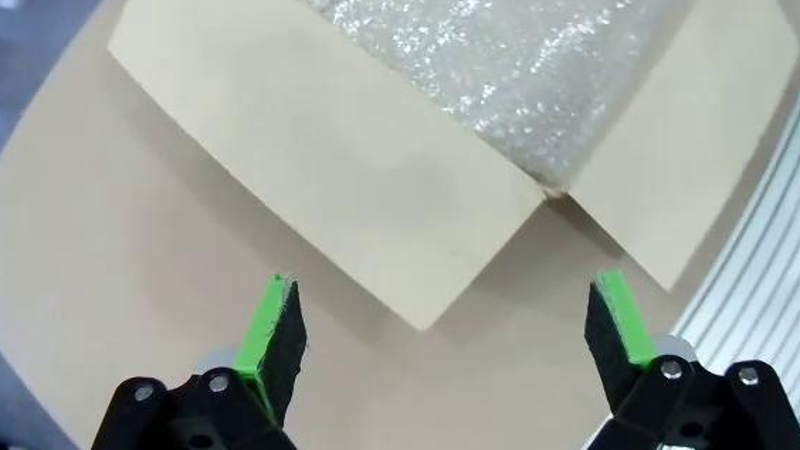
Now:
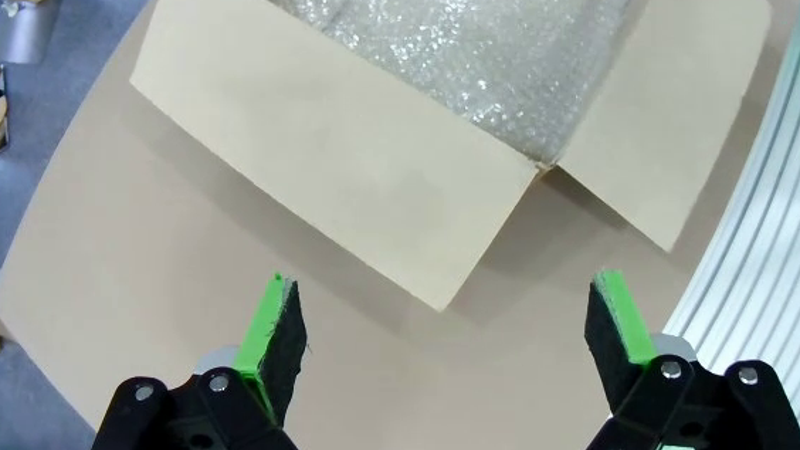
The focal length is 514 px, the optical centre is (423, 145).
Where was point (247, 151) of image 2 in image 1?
[227, 138]
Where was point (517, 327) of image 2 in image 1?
[498, 351]
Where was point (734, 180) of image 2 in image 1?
[737, 219]
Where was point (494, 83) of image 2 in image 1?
[502, 90]
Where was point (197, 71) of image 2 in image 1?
[181, 44]
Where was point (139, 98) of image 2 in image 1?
[117, 64]
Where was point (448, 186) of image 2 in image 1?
[446, 203]
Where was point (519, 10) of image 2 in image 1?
[536, 14]
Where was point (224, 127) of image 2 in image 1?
[205, 109]
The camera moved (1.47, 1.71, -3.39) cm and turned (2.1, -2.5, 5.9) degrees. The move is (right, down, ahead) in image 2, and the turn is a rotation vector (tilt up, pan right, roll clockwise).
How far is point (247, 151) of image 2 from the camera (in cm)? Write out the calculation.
Same point in image 1: (227, 138)
Lens distortion: too large to triangulate
Estimated depth ≈ 38.0 cm
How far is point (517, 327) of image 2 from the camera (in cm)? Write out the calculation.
Same point in image 1: (498, 351)
Lens distortion: too large to triangulate
Estimated depth ≈ 40.5 cm
